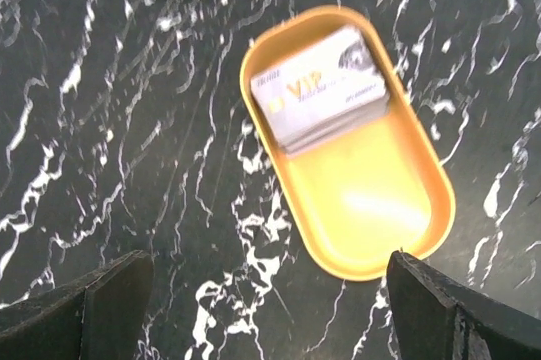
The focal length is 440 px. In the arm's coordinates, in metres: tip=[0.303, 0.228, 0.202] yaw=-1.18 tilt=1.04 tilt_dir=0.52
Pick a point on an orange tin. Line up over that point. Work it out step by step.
Orange tin: at (365, 209)
Spot straight below the gripper: (324, 266)
Error right in the picture ≈ 0.027 m
Error up in the picture ≈ 0.042 m
Picture right, in the arm's axes = (cos(yaw), sin(yaw)) = (cos(-1.18), sin(-1.18)) = (0.381, -0.925)
Picture up, in the arm's axes = (-sin(yaw), cos(yaw)) = (0.925, 0.381)
Move = error right × picture right + error up × picture up = 0.027 × (0.381, -0.925) + 0.042 × (0.925, 0.381) = (0.049, -0.009) m
Target = tip + move = (0.303, 0.228) + (0.049, -0.009) = (0.352, 0.219) m
Length of the move = √(0.049² + (-0.009)²) = 0.050 m
Lined up before the move (within 0.02 m)? 0.050 ≥ 0.02, so no
